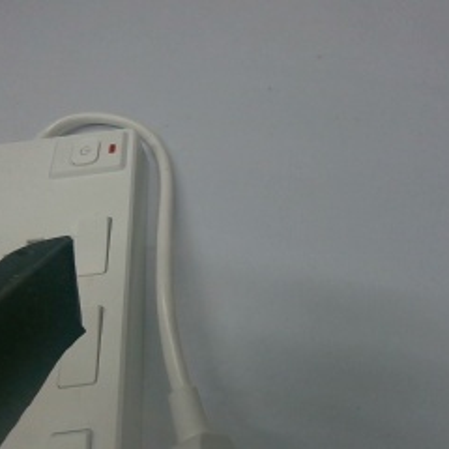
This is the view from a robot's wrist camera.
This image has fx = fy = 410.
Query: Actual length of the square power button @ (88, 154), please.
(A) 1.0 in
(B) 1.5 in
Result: (B) 1.5 in
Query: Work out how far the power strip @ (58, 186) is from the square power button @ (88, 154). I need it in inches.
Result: 0.9 in.
